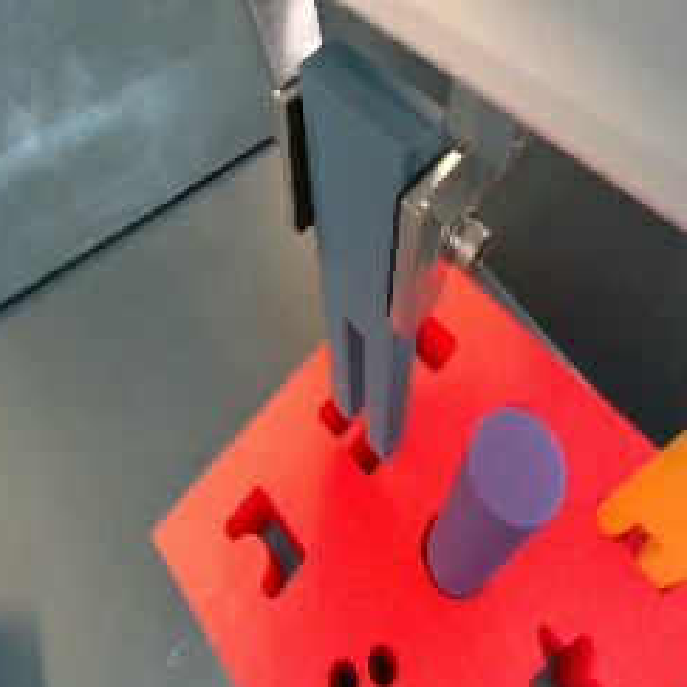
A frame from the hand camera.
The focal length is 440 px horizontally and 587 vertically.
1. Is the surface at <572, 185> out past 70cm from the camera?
No.
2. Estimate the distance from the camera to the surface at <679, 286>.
26.6cm.
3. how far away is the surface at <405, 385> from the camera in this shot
18.9cm.
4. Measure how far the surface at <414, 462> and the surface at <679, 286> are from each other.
18.0cm.
